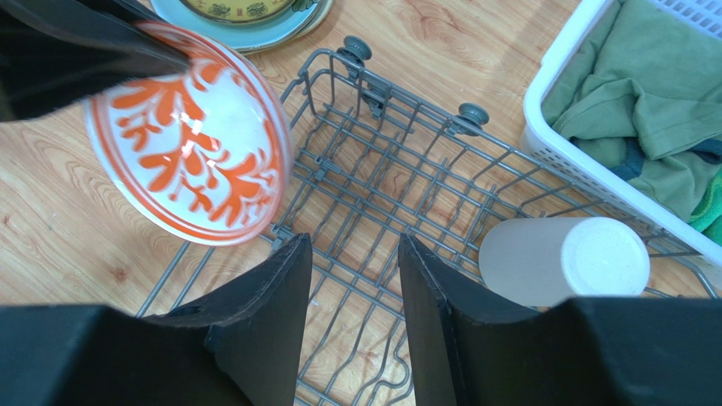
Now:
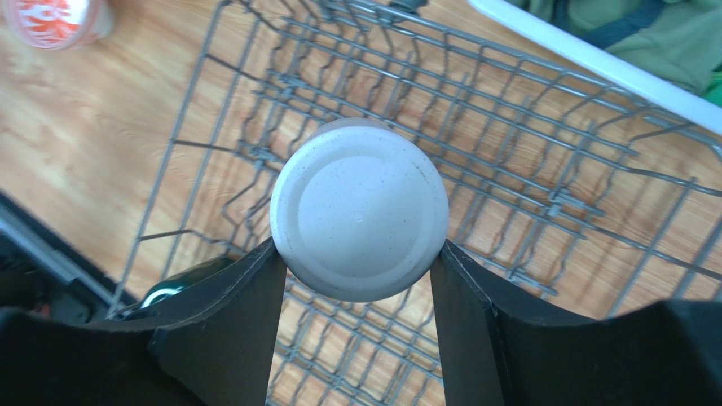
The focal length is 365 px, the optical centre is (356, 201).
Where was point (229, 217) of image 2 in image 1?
hidden
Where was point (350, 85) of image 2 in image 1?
[383, 177]
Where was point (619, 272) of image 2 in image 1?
hidden
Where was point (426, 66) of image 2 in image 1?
[454, 172]
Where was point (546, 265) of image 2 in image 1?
hidden
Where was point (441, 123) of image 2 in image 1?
[466, 225]
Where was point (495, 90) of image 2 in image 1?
[512, 202]
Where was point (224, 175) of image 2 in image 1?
[230, 249]
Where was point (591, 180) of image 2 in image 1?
hidden
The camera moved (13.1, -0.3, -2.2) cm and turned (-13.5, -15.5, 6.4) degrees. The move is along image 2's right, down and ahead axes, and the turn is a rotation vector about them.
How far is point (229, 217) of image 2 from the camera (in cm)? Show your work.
Match in image 1: hidden, so can't triangulate
Depth by eye ≈ 42.3 cm
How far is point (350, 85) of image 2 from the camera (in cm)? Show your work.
Match in image 1: (383, 177)
Lens distortion: small
With the camera's turn undone = (383, 177) rotated by (13.5, 15.5, -6.4) degrees = (483, 74)
Disparity in x = 483 - 350 = 133 px
Pixels from centre = 483 - 356 = 127 px
Depth = (focal length × move right - pixels from centre × move ahead) / disparity = (365 × 13.1 - 127 × (-2.2)) / 133 = (4781.5 - (-279.4)) / 133 = 5060.9 / 133 = 38.1 cm
